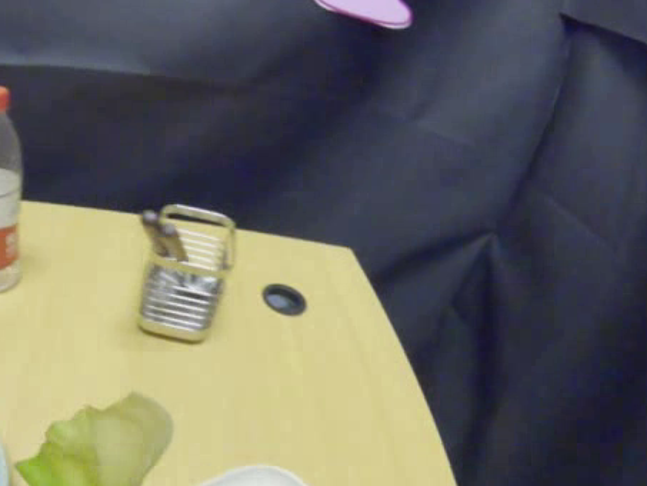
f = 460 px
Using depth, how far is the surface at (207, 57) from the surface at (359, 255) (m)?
~0.503 metres
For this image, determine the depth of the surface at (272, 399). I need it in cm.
39.9 centimetres, roughly.
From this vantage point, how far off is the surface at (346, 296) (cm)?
60.8 centimetres from the camera.
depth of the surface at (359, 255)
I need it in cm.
It's roughly 92.3 centimetres from the lens.
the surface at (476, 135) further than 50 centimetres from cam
Yes
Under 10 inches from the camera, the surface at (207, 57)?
No
